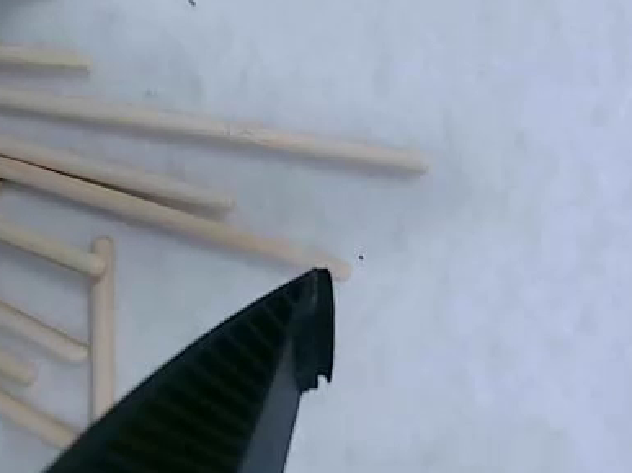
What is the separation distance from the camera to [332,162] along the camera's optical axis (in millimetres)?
193

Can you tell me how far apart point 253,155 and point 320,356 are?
8.2 centimetres

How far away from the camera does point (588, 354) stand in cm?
19.0

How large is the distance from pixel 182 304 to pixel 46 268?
37 mm

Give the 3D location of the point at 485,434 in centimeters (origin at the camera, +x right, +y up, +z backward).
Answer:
(4.4, -5.1, -19.3)

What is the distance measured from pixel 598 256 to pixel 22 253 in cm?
15.1

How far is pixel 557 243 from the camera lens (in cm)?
18.9

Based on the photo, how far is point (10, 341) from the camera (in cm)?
20.4

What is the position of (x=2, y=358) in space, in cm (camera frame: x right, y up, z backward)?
(-8.2, -3.2, -20.2)

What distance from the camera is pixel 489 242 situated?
191 mm

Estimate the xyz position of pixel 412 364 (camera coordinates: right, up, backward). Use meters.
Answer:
(0.025, -0.033, -0.194)

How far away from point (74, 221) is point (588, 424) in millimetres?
144

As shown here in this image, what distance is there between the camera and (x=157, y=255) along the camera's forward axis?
7.82 inches

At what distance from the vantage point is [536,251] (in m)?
0.190

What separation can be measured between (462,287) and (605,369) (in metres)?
0.042

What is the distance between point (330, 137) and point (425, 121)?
25mm

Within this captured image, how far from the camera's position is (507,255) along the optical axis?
7.50 inches

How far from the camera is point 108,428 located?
93 mm
